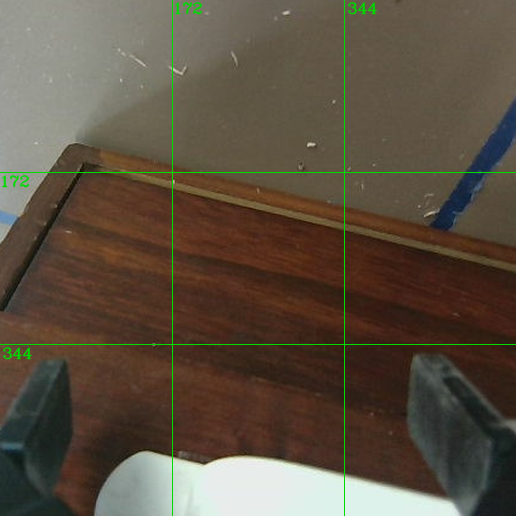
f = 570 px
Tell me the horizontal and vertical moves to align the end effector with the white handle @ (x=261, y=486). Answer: Right 0.8 centimetres; down 4.1 centimetres.
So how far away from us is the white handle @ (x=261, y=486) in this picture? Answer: Approx. 17.0 centimetres.
